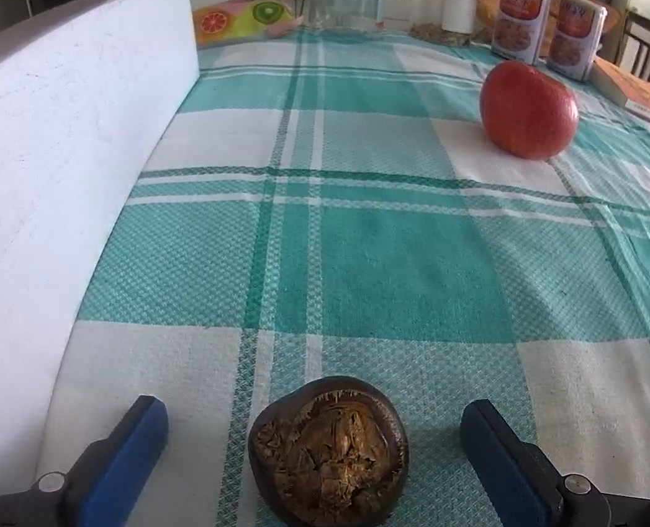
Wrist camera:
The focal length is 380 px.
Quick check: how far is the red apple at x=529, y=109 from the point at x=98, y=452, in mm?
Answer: 253 millimeters
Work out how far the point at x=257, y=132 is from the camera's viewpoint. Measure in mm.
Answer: 222 millimeters
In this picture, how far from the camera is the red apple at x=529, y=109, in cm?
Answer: 19.2 centimeters
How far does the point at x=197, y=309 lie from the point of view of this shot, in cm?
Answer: 13.4 centimeters
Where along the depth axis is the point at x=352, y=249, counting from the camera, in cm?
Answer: 15.8 centimeters
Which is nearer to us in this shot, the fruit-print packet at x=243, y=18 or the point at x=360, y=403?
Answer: the point at x=360, y=403
